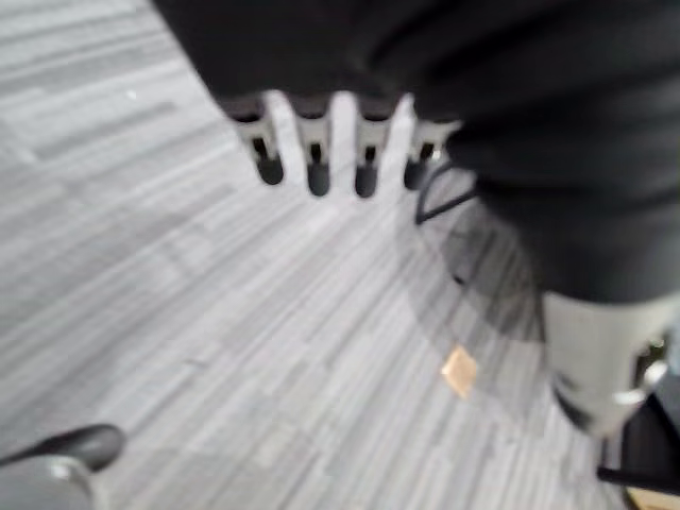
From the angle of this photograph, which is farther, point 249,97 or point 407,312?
point 407,312

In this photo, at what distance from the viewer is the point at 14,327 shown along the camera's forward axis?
0.405 meters

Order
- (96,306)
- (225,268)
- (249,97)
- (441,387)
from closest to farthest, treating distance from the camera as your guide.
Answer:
1. (249,97)
2. (96,306)
3. (225,268)
4. (441,387)

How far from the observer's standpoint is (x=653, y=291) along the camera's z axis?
11.2cm

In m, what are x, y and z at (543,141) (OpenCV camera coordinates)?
(0.050, -0.032, 0.084)

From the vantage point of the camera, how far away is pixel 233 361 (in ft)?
1.750

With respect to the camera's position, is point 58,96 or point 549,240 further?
point 58,96

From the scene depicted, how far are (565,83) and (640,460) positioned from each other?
180.8cm

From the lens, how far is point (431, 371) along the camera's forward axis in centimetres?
77.9

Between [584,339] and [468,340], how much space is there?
0.788m

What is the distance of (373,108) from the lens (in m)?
0.116

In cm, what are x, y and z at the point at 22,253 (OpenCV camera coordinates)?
(-43.7, -1.5, 42.8)

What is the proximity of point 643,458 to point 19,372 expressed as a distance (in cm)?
191.9

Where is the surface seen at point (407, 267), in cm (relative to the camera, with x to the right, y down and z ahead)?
(15.1, 0.6, 82.7)

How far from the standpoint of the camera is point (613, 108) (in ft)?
0.235

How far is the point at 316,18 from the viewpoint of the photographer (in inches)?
2.47

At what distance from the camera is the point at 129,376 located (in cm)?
45.6

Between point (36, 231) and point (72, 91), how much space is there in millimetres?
238

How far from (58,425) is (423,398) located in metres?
0.647

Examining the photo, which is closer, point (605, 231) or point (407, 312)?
point (605, 231)

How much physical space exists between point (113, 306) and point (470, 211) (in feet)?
3.173

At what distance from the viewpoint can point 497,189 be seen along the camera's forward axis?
0.336 ft

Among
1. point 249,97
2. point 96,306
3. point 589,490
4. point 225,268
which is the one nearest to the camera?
point 249,97
